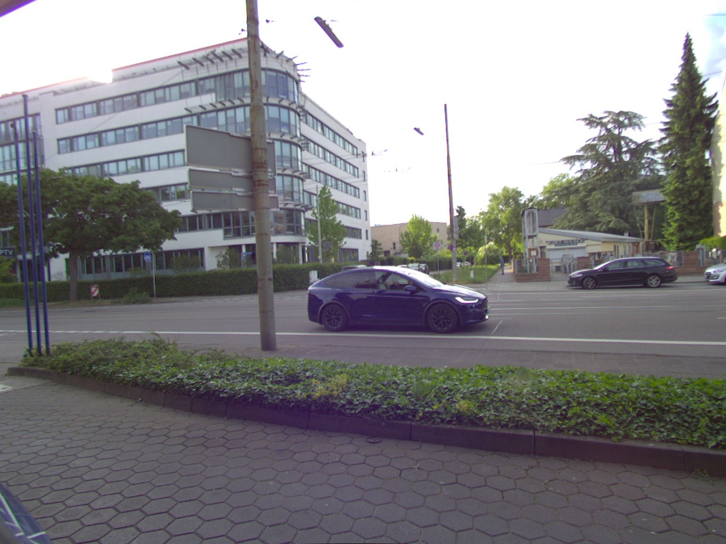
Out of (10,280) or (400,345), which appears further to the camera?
(10,280)

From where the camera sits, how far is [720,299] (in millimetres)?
14641

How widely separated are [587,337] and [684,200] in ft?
124

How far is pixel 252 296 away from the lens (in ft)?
104

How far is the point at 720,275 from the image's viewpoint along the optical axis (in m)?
21.6

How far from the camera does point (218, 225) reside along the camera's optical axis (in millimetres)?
42627

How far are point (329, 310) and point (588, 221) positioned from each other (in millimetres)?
68188

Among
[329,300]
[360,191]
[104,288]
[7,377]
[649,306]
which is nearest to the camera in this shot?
[7,377]

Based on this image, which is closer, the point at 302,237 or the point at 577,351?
the point at 577,351

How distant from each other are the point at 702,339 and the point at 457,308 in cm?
492

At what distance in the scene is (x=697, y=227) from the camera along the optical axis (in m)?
38.9

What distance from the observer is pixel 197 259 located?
4127 cm

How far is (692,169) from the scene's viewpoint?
37868 mm

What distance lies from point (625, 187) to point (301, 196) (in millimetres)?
53139

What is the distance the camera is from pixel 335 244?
41.7 metres

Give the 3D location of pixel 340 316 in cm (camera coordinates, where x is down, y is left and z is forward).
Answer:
(115, 61, 1215)

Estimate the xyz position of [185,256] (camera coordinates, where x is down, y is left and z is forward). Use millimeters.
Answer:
(-1349, 16070, 40760)

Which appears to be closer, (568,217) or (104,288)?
(104,288)

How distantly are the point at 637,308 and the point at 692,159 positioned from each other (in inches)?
1261

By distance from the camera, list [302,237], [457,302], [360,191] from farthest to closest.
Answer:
[360,191], [302,237], [457,302]

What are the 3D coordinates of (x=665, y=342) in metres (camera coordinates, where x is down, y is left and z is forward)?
(1.32, -5.85, 8.82)

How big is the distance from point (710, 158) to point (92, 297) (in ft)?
161

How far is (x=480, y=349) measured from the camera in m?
9.11
